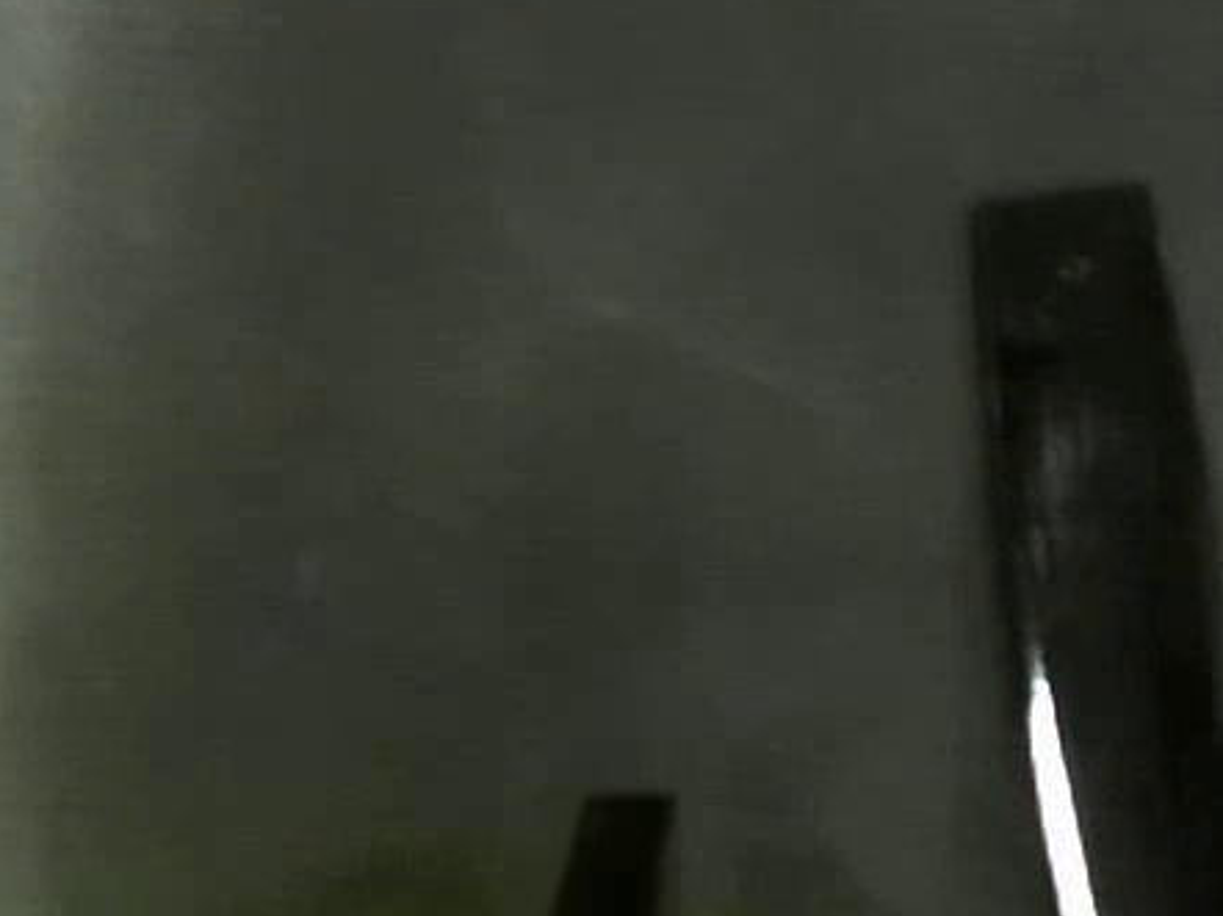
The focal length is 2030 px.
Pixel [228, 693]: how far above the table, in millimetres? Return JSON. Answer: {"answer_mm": 0}
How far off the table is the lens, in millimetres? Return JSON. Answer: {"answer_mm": 177}
